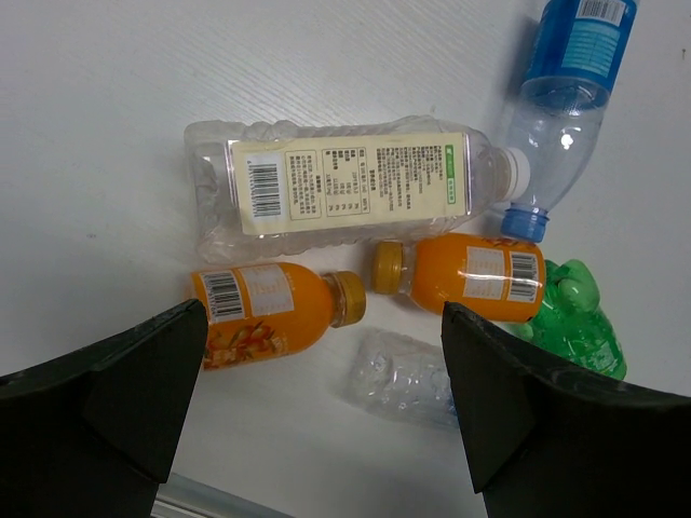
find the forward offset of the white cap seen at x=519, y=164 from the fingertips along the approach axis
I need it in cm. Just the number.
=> 15.9
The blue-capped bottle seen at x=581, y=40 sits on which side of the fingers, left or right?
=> right
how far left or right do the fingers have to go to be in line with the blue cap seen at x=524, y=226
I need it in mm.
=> right by 146
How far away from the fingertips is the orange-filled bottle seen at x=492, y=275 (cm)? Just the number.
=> 17.8
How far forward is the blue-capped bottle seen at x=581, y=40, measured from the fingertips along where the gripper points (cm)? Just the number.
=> 22.6
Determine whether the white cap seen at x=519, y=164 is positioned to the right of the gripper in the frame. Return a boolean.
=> true
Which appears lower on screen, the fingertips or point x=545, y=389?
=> point x=545, y=389
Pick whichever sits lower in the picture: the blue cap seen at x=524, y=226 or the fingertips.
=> the fingertips
